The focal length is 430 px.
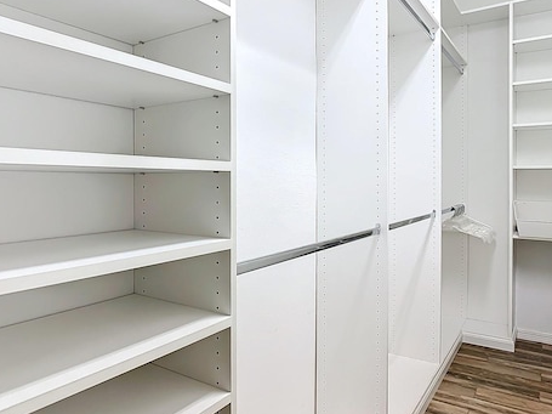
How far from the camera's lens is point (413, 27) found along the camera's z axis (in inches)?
100

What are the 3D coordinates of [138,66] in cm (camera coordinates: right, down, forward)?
(-26, -26, 78)

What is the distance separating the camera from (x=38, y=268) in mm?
656

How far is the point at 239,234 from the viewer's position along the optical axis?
1.51 metres

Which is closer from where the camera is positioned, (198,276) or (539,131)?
(198,276)

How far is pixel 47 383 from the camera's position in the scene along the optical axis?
0.68 meters

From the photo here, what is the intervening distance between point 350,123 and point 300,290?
0.75 metres

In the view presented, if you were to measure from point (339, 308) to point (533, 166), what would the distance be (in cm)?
201

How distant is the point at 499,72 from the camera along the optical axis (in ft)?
11.4

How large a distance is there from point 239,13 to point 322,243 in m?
0.90

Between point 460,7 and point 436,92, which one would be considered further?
point 460,7

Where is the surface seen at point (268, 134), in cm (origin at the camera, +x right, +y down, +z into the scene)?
(-3, -28, 164)

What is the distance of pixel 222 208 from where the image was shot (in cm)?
105

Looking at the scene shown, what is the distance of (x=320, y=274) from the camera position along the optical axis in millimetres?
1990

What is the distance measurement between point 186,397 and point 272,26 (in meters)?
1.32

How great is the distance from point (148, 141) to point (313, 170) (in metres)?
0.94

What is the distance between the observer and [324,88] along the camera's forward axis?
1932mm

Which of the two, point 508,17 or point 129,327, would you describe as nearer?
point 129,327

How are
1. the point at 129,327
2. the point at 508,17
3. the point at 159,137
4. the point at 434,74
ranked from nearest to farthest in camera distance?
the point at 129,327
the point at 159,137
the point at 434,74
the point at 508,17

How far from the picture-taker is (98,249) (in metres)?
0.87

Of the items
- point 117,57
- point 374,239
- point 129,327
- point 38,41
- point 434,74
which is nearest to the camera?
point 38,41

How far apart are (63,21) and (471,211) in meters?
3.45

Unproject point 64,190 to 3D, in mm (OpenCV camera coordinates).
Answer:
(-518, -42, 1017)
